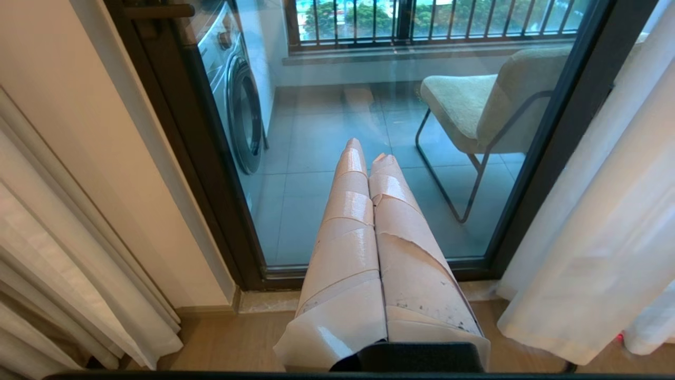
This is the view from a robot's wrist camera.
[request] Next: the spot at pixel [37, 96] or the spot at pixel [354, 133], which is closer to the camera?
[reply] The spot at pixel [37, 96]
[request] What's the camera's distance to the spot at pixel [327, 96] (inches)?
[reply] 32.4 inches
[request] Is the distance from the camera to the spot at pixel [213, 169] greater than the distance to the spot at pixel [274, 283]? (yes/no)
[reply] No
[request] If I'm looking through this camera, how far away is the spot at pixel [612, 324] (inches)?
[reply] 37.3 inches
